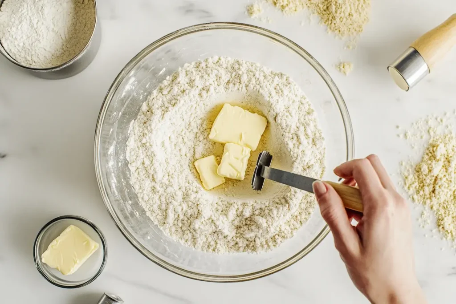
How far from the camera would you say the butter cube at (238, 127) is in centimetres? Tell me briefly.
About 53.6 centimetres from the camera.
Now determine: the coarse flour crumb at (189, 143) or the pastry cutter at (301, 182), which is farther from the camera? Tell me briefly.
the coarse flour crumb
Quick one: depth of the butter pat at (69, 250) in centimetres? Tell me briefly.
Looks like 53.4 centimetres.
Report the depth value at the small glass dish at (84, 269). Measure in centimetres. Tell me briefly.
I'd say 55.3 centimetres.
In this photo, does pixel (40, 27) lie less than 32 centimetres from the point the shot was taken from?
No
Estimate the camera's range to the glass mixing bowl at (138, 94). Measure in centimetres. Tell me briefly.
About 54.4 centimetres from the camera.
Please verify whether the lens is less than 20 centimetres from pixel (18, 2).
No
